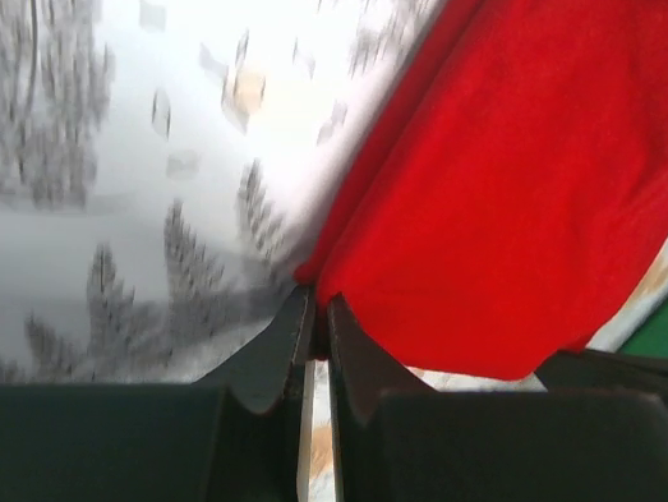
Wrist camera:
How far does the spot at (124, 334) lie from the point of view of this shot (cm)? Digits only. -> 12.0
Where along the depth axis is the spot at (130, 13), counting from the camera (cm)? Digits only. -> 8.4
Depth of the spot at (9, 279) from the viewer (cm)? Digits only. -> 9.7
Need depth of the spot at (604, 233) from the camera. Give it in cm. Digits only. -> 22.4
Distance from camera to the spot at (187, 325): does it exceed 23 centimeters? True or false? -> false
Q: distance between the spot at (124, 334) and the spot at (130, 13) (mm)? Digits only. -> 73
